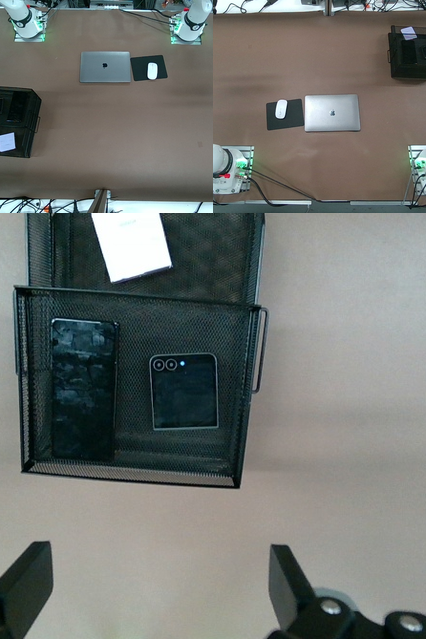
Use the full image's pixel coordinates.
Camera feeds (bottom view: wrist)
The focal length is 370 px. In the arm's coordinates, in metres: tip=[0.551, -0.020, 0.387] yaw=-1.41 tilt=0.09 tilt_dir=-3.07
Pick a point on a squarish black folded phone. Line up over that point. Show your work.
Squarish black folded phone: pixel (183, 391)
Where the gripper would land: (178, 426)
Offset right in the picture ≈ 0.006 m
Offset up in the picture ≈ 0.039 m
Picture right, in the arm's axes = (cos(yaw), sin(yaw)) = (cos(-1.41), sin(-1.41)) = (0.160, -0.987)
Picture up, in the arm's axes = (-sin(yaw), cos(yaw)) = (0.987, 0.160)
Move = offset right × picture right + offset up × picture up = 0.006 × (0.160, -0.987) + 0.039 × (0.987, 0.160) = (0.039, 0.000) m
Target = tip + move = (0.551, -0.020) + (0.039, 0.000) = (0.590, -0.020) m
Distance to move = √(0.039² + 0.000²) = 0.039 m
Lined up before moving (within 0.02 m)? 0.039 ≥ 0.02, so no
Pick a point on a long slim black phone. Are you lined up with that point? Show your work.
Long slim black phone: pixel (83, 389)
Where the gripper would land: (178, 426)
Offset right in the picture ≈ -0.105 m
Offset up in the picture ≈ 0.040 m
Picture right, in the arm's axes = (cos(yaw), sin(yaw)) = (cos(-1.41), sin(-1.41)) = (0.160, -0.987)
Picture up, in the arm's axes = (-sin(yaw), cos(yaw)) = (0.987, 0.160)
Move = offset right × picture right + offset up × picture up = -0.105 × (0.160, -0.987) + 0.040 × (0.987, 0.160) = (0.023, 0.110) m
Target = tip + move = (0.551, -0.020) + (0.023, 0.110) = (0.574, 0.090) m
Distance to move = √(0.023² + 0.110²) = 0.112 m
Lined up (within 0.02 m)? 0.112 ≥ 0.02, so no
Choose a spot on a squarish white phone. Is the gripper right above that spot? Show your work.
Squarish white phone: pixel (132, 234)
Where the gripper would land: (178, 426)
Offset right in the picture ≈ -0.056 m
Offset up in the picture ≈ 0.220 m
Picture right, in the arm's axes = (cos(yaw), sin(yaw)) = (cos(-1.41), sin(-1.41)) = (0.160, -0.987)
Picture up, in the arm's axes = (-sin(yaw), cos(yaw)) = (0.987, 0.160)
Move = offset right × picture right + offset up × picture up = -0.056 × (0.160, -0.987) + 0.220 × (0.987, 0.160) = (0.208, 0.090) m
Target = tip + move = (0.551, -0.020) + (0.208, 0.090) = (0.759, 0.070) m
Distance to move = √(0.208² + 0.090²) = 0.227 m
Lined up (within 0.02 m)? 0.227 ≥ 0.02, so no
